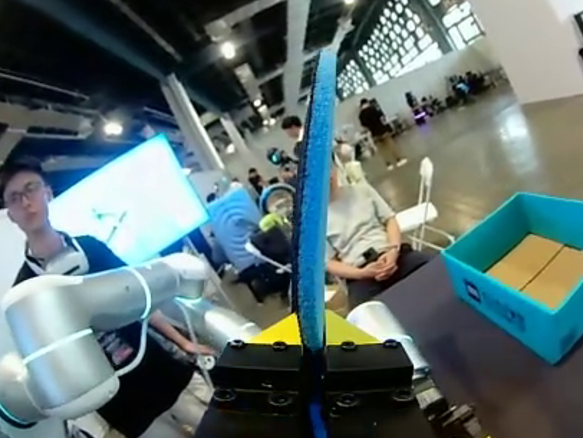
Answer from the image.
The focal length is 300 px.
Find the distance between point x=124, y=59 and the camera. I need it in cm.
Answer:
Roughly 476.7 centimeters.
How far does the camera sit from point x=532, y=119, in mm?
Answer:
Roughly 3646 millimeters.
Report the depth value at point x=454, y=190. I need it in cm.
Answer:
Roughly 340.6 centimeters.
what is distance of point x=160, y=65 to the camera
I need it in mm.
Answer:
Roughly 5701 millimeters.
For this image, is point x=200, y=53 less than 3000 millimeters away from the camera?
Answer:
No.
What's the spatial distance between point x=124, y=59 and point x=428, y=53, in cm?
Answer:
Roughly 724.0 centimeters.
